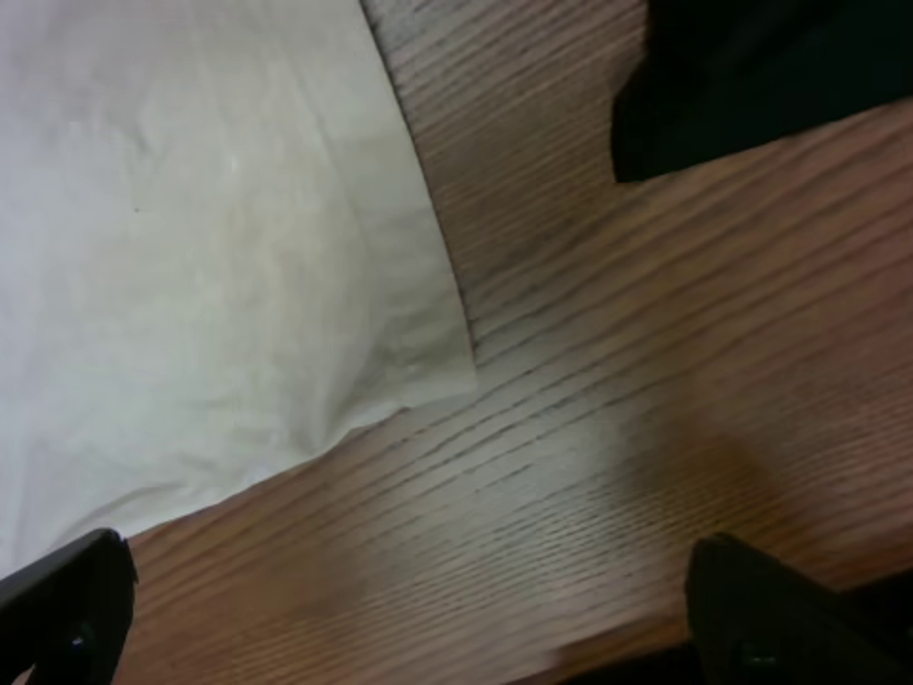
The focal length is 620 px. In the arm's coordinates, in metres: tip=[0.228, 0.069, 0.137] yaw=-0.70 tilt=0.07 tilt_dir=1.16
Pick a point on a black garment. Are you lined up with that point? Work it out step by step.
Black garment: at (763, 67)
Spot straight below the gripper: (419, 295)
Gap right in the picture ~ 0.103 m
Gap up in the picture ~ 0.079 m
Picture right, in the arm's axes = (cos(yaw), sin(yaw)) = (cos(-0.70), sin(-0.70)) = (0.765, -0.644)
Picture up, in the arm's axes = (-sin(yaw), cos(yaw)) = (0.644, 0.765)
Move = gap right * picture right + gap up * picture up = 0.103 * (0.765, -0.644) + 0.079 * (0.644, 0.765) = (0.130, -0.006) m
Target = tip + move = (0.228, 0.069) + (0.130, -0.006) = (0.358, 0.063) m
Length of the move = sqrt(0.130**2 + (-0.006)**2) = 0.130 m
Lined up (within 0.02 m)? 0.130 >= 0.02, so no
